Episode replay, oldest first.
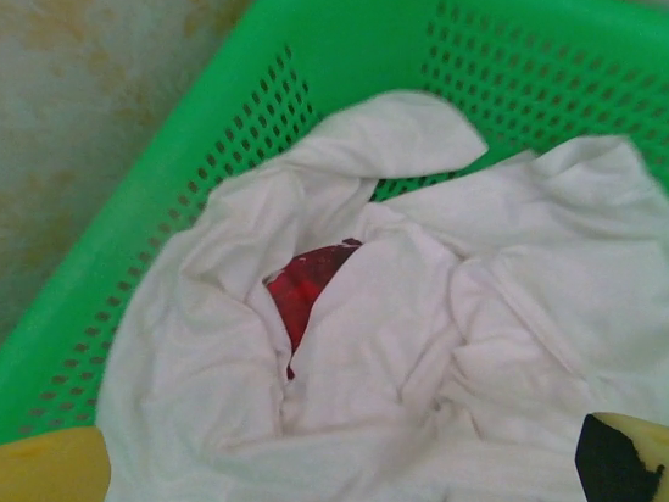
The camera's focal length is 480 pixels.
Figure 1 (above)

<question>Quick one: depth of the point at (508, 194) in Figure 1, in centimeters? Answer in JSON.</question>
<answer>{"answer_cm": 26.1}</answer>
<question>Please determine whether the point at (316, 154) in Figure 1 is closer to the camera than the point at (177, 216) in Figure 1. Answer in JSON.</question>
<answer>{"answer": false}</answer>
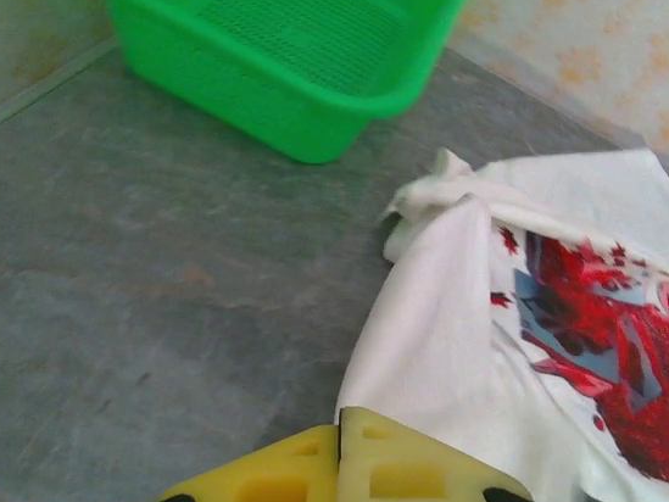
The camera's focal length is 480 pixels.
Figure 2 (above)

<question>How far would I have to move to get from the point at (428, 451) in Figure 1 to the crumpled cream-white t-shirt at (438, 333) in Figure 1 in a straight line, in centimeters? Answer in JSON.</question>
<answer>{"answer_cm": 5.9}</answer>
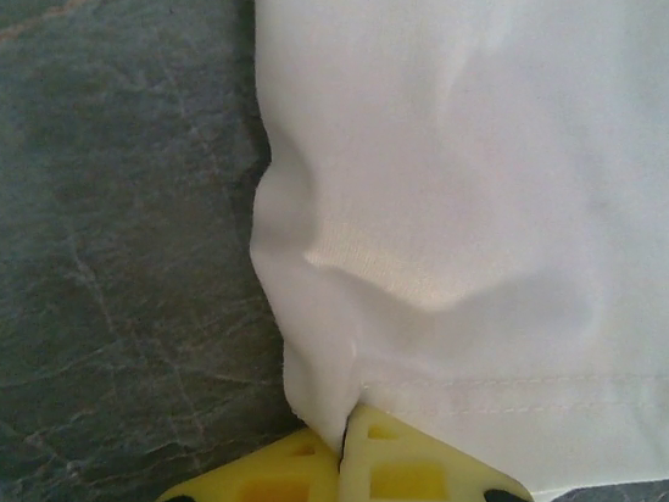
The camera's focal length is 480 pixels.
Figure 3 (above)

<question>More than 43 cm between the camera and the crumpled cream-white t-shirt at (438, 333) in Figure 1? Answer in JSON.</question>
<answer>{"answer": false}</answer>
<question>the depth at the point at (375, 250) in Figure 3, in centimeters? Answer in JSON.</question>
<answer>{"answer_cm": 8.7}</answer>
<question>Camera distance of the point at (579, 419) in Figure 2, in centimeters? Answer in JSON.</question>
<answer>{"answer_cm": 32.4}</answer>
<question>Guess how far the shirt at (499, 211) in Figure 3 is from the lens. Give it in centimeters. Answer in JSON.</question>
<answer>{"answer_cm": 9.6}</answer>
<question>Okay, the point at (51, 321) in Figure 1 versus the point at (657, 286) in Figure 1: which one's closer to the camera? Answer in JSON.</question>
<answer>{"answer": "point at (51, 321) in Figure 1"}</answer>
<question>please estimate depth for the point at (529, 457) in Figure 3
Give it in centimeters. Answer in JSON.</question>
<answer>{"answer_cm": 11.4}</answer>
